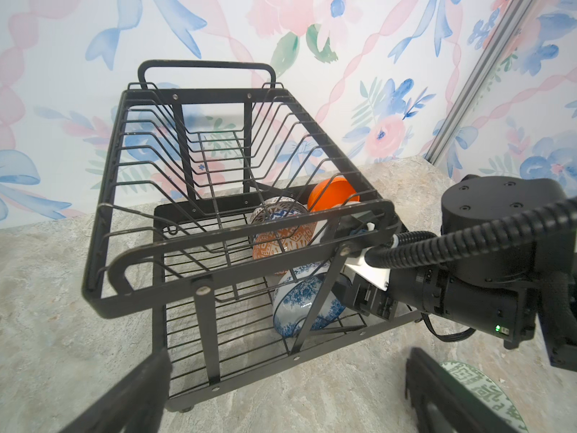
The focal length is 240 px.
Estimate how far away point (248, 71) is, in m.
0.441
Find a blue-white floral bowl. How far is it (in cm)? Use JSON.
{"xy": [288, 304], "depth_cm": 32.4}
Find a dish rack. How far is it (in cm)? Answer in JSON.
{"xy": [170, 248], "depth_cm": 13.9}
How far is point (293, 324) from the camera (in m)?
0.328
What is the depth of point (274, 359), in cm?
34.3
